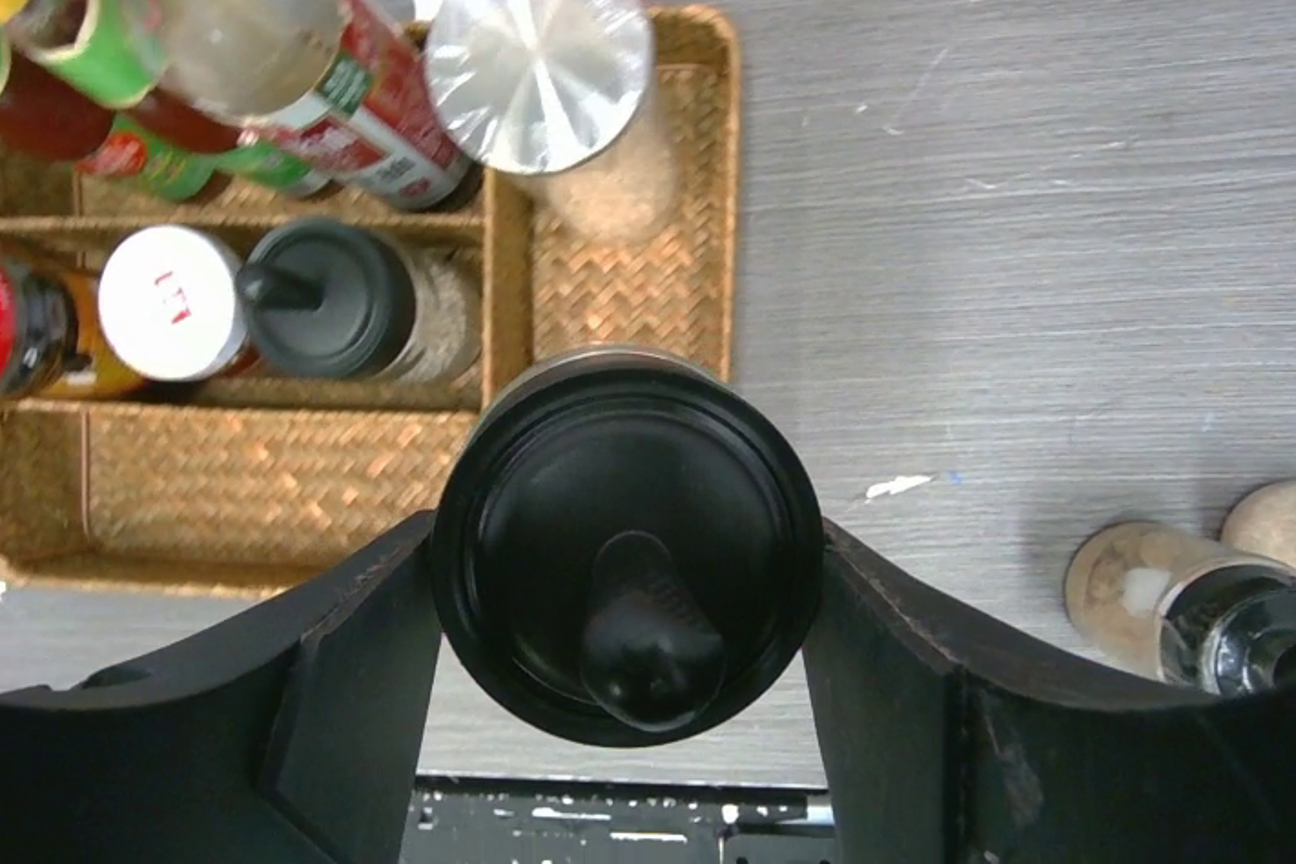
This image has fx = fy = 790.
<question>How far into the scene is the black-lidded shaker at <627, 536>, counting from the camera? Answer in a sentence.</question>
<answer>Measured from the camera, the black-lidded shaker at <627, 536> is 11.8 cm away.</answer>
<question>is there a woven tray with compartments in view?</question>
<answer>yes, there is</answer>
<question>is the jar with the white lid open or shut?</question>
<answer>it's shut</answer>
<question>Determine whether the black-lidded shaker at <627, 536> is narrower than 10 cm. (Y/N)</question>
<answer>Y</answer>
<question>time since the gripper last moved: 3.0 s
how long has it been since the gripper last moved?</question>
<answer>3.0 s</answer>
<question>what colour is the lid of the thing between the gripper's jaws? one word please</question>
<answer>black</answer>
